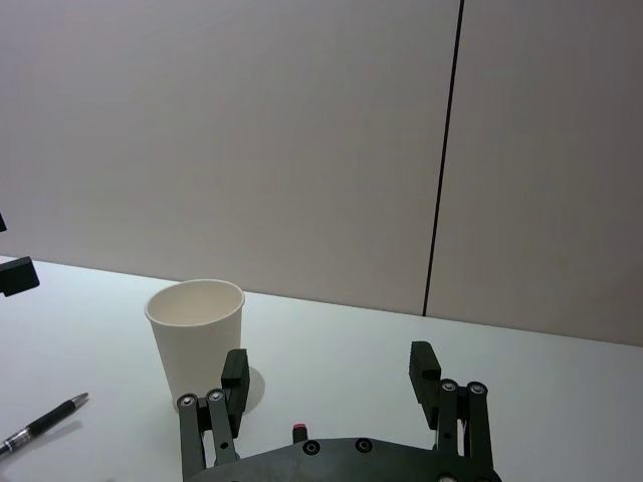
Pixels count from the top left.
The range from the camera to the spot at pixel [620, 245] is 454 millimeters.
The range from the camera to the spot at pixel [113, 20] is 514 millimeters.
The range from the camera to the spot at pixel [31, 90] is 574 millimeters.
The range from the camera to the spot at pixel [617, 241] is 453 millimeters.
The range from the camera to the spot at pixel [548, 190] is 455 millimeters.
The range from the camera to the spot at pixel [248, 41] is 487 millimeters.
